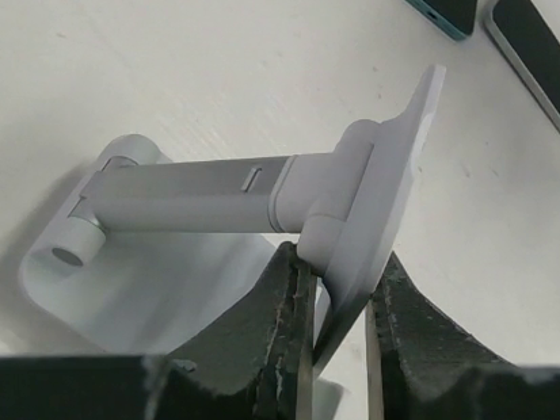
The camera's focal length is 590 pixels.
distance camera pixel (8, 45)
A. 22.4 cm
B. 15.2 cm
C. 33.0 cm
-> A. 22.4 cm
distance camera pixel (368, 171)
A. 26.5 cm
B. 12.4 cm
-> B. 12.4 cm
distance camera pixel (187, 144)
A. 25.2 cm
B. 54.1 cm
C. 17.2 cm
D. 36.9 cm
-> A. 25.2 cm
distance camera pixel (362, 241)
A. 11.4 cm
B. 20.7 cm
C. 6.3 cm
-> A. 11.4 cm
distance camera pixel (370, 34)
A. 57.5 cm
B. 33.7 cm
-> B. 33.7 cm
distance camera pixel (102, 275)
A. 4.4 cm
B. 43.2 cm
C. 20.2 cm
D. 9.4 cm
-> C. 20.2 cm
